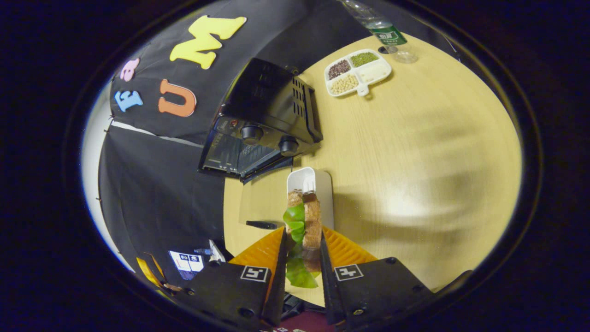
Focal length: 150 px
Estimate depth: the spot at pixel (x=227, y=98). [metres] That's 0.185 meters.
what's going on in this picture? a gripper with orange fingers is holding some food with green leaves over a light wooden table, with a black toaster oven, a divided white tray and a plastic bottle nearby.
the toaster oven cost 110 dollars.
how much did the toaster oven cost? 110 dollars
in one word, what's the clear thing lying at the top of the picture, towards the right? bottle
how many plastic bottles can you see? just one
